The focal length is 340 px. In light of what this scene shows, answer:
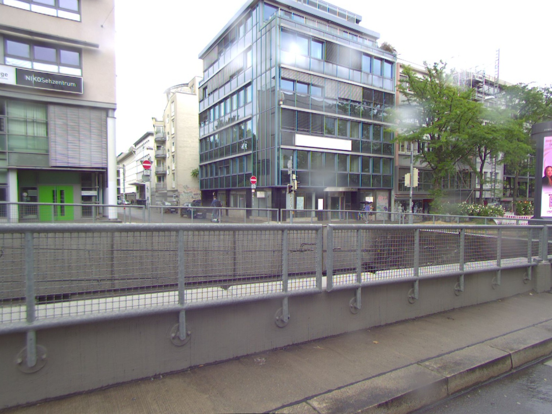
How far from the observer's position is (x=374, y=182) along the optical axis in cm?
3420

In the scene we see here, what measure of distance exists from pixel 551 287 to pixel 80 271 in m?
10.7

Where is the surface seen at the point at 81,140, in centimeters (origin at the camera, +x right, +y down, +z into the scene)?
(-1157, -380, 1967)

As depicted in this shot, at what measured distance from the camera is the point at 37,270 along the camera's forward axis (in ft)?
28.2

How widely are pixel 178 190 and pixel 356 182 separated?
3031cm

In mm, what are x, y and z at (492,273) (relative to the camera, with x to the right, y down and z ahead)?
(3336, 993, 5434)

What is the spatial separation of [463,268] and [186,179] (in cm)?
5127

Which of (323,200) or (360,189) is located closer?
(323,200)

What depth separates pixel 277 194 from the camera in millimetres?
28309

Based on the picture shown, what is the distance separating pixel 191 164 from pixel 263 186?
98.4ft

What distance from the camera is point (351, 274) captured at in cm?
1509

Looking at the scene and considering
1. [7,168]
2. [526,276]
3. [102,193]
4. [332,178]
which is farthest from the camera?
[332,178]

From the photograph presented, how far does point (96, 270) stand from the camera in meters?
9.41

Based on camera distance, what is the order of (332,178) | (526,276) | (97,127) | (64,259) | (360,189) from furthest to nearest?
(360,189), (332,178), (97,127), (64,259), (526,276)

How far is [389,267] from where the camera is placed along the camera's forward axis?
311 inches

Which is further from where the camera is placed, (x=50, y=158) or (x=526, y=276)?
(x=50, y=158)

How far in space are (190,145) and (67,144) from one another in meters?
34.6

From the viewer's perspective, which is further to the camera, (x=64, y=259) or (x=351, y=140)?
(x=351, y=140)

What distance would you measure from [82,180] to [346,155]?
21.9 metres

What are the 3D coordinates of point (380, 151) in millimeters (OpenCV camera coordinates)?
(10311, -5244, 34400)

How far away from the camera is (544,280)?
625 cm

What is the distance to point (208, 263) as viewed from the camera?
1132cm

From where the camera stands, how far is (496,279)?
560cm
